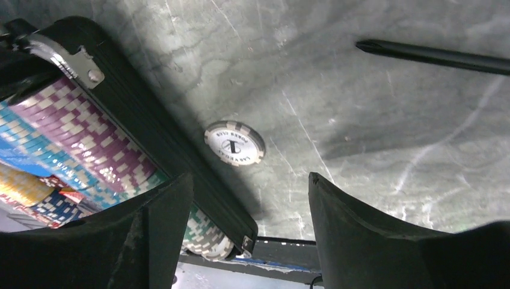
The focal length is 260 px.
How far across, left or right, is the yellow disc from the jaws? left 227 millimetres
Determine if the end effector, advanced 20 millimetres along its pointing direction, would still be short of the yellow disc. yep
